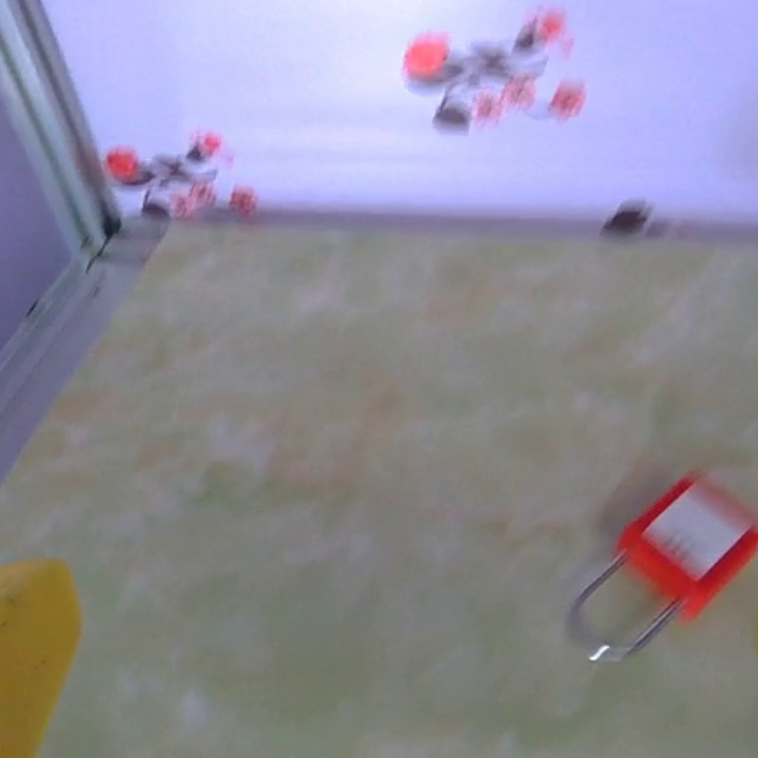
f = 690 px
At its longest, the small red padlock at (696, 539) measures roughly 88 mm.
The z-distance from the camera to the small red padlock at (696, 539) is 271 mm.
